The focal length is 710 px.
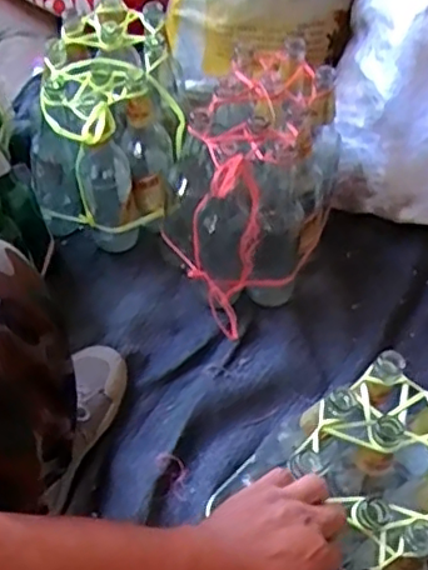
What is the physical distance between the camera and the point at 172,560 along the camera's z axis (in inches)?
17.53

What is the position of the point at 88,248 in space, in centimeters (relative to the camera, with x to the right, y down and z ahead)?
(-18.7, -5.4, 104.8)

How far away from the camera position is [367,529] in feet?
2.00

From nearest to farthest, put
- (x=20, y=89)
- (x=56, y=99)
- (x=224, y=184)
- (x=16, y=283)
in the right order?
(x=16, y=283) → (x=224, y=184) → (x=56, y=99) → (x=20, y=89)

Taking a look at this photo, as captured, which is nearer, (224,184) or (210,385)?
(224,184)

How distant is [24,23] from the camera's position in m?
1.31

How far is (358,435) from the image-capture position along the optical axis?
2.191 ft

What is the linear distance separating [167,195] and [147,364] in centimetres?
23.3

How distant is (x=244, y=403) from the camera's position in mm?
920

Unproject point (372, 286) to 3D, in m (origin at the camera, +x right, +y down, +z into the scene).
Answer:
(0.227, 0.004, 1.035)

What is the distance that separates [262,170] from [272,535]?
0.48 m

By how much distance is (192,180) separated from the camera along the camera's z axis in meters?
0.94

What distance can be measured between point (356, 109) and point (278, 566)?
0.70 meters

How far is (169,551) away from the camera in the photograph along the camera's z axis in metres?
0.45

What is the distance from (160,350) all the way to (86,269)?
169 millimetres

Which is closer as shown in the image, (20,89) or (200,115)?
(200,115)

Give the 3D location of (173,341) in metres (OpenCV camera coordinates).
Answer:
(-0.057, 0.079, 0.977)

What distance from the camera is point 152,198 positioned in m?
1.02

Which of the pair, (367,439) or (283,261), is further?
(283,261)

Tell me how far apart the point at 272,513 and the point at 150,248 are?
0.59m

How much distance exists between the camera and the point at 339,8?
106.7 cm

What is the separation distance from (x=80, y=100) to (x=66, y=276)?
25.7cm

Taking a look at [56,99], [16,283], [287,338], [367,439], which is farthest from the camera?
[287,338]
